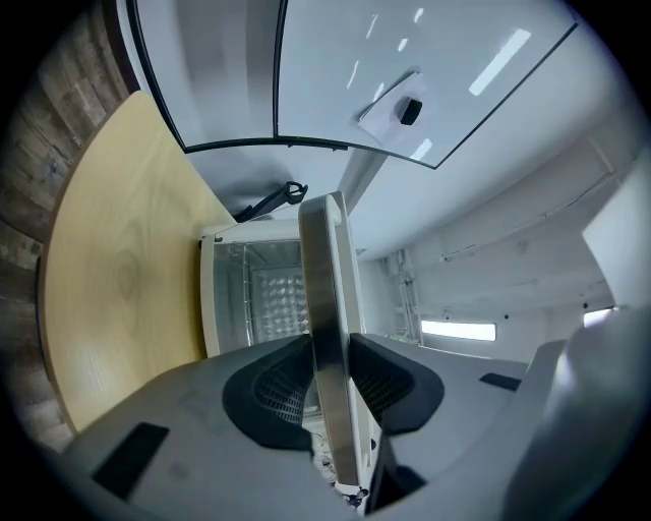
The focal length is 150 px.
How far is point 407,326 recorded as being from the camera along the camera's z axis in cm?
274.3

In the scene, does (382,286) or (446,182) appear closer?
(446,182)

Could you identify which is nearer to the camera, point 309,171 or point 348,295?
point 348,295

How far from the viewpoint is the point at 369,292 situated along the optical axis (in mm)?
3329

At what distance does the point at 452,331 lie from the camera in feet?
5.10

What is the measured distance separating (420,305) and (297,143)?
3.14 m

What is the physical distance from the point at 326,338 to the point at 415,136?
0.85 meters

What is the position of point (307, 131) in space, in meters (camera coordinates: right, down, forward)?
(-0.084, -0.518, 0.513)

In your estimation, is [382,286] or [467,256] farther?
[382,286]

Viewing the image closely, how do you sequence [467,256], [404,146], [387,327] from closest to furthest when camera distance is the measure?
[404,146], [467,256], [387,327]

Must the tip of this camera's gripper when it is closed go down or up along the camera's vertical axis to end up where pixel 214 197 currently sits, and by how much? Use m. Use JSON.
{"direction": "up", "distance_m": 0.188}

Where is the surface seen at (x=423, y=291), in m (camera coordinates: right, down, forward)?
(1.800, 0.609, 2.604)

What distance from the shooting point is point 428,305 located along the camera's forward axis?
2406 mm

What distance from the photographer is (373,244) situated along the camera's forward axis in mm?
2442

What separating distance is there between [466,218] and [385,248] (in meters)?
1.44

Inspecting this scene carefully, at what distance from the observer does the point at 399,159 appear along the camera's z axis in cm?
82.2

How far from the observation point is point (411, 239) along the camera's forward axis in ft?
7.90

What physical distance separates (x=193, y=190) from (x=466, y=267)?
274.6cm

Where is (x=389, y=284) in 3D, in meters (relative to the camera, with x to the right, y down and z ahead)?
(1.431, 0.591, 3.460)

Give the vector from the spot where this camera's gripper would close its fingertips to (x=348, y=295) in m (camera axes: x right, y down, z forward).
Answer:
(0.023, 0.003, 0.123)

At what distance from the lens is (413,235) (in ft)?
7.30

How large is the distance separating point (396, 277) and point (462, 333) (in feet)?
6.02

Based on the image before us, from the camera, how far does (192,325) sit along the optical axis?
190 millimetres

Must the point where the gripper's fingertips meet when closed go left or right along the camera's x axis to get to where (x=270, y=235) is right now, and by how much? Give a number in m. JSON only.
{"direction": "left", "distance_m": 0.100}

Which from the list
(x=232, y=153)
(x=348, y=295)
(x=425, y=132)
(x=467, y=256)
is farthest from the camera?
(x=467, y=256)

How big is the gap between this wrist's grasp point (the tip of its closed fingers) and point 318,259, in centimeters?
5.7

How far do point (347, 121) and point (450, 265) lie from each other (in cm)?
251.1
